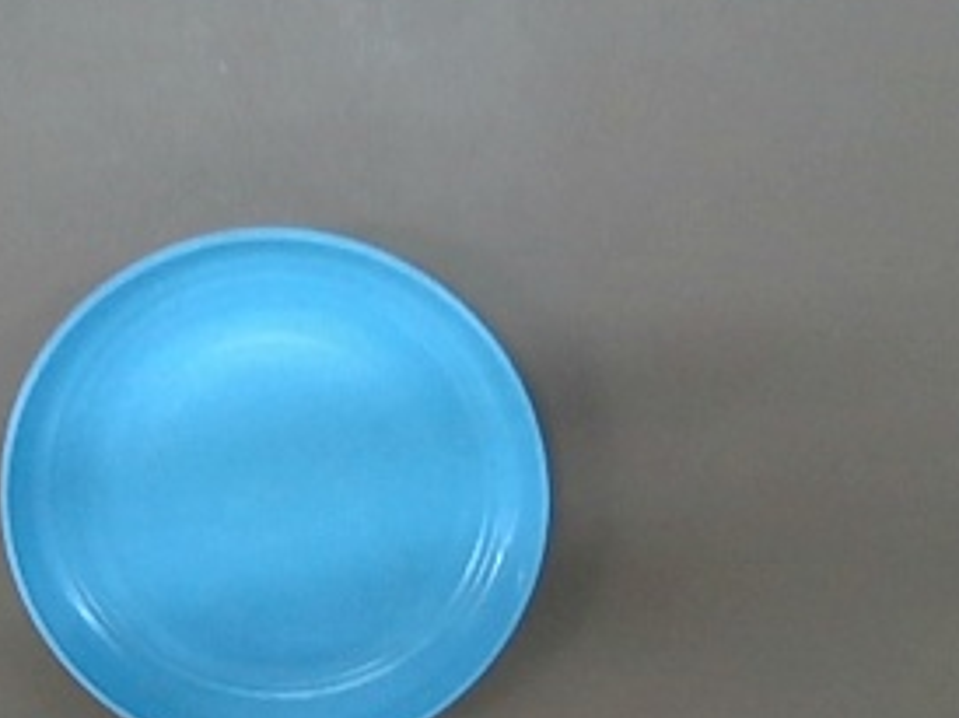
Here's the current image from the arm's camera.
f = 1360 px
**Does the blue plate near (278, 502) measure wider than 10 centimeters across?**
Yes.

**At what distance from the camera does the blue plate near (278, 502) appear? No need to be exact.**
About 0.51 meters.

